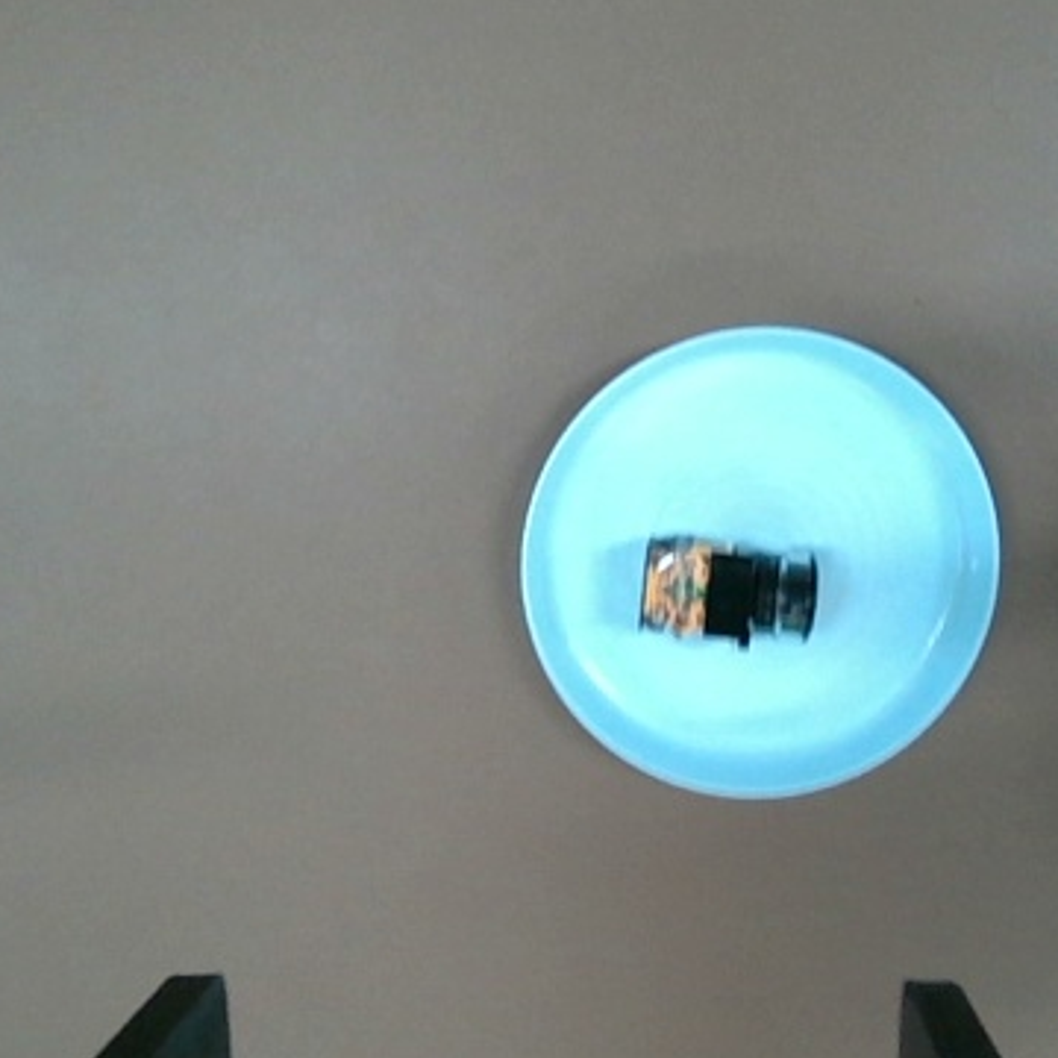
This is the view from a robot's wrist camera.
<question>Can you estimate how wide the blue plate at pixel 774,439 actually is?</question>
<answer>7.3in.</answer>
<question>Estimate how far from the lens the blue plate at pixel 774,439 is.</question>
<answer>17.6in.</answer>
